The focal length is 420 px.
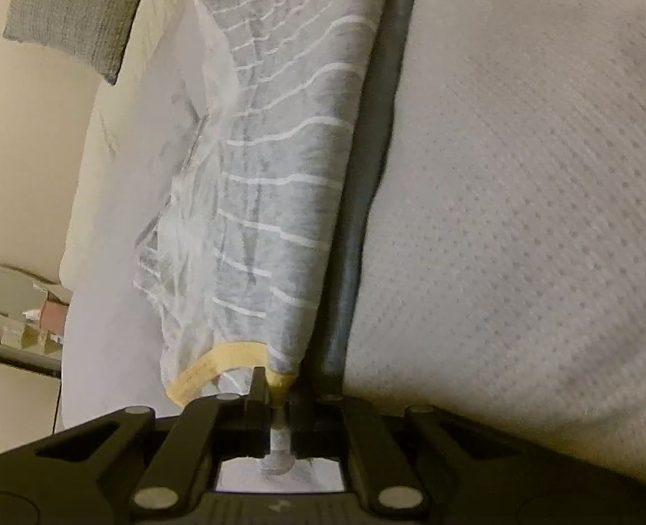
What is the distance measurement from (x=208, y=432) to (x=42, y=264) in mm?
1500

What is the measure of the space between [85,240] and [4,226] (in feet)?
1.31

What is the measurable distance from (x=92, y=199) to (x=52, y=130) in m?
0.25

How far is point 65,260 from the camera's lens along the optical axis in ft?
3.80

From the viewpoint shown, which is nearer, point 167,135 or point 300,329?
point 300,329

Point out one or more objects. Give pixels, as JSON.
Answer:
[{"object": "yellow neckband", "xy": [213, 364]}]

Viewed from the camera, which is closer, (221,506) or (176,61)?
(221,506)

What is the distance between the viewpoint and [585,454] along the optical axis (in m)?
0.07

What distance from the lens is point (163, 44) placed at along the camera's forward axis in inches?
24.39

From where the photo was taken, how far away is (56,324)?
4.606 feet

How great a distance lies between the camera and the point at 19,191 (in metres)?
1.03

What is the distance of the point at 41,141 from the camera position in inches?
37.09

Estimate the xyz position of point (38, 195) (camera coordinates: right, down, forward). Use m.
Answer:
(-0.856, -0.216, 1.054)

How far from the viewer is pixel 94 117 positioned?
0.83 metres

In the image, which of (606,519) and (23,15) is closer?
(606,519)

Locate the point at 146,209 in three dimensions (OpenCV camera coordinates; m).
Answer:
(-0.174, -0.055, 0.391)

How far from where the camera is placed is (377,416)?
0.09 m

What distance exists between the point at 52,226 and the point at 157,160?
3.223ft
